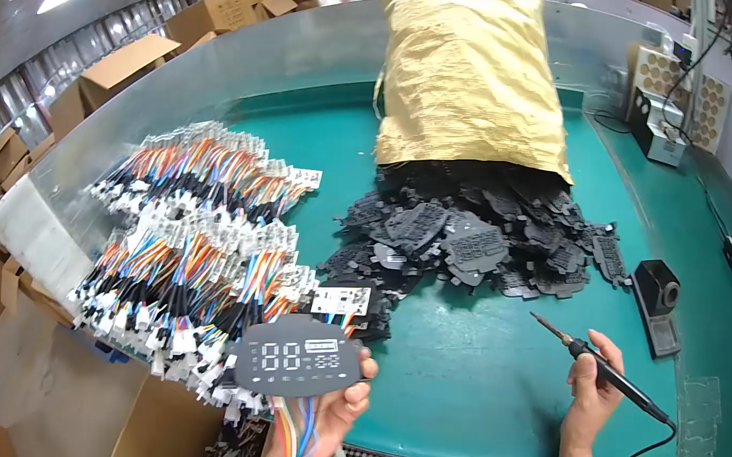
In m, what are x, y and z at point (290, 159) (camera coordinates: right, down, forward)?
(-0.274, -0.260, 1.180)

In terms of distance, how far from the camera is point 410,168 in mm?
604

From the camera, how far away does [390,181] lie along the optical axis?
2.117ft

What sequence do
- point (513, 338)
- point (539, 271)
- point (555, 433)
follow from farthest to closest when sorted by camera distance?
1. point (539, 271)
2. point (513, 338)
3. point (555, 433)

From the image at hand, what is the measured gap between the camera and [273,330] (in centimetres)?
24.8

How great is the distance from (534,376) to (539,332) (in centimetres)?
6.5

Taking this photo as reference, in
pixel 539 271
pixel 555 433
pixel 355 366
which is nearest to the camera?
pixel 355 366

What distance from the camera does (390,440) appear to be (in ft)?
1.099

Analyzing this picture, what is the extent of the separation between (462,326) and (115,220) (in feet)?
2.925

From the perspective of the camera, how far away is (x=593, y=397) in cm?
23.8

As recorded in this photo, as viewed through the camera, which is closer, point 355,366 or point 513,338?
point 355,366

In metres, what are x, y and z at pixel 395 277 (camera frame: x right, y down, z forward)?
(0.045, 0.075, 0.501)

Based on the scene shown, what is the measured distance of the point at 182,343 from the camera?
37.0 centimetres

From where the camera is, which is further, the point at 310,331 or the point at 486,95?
the point at 486,95

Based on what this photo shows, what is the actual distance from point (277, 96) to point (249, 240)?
85.2cm

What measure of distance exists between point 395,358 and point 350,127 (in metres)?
0.962

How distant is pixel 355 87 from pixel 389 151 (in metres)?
0.708

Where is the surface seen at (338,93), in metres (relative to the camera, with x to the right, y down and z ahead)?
(-0.095, -0.515, 1.169)

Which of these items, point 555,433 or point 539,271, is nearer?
point 555,433

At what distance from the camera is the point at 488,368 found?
0.379 meters

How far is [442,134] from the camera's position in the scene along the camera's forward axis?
0.512 meters

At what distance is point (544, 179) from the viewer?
22.95 inches

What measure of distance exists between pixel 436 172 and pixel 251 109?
848 millimetres
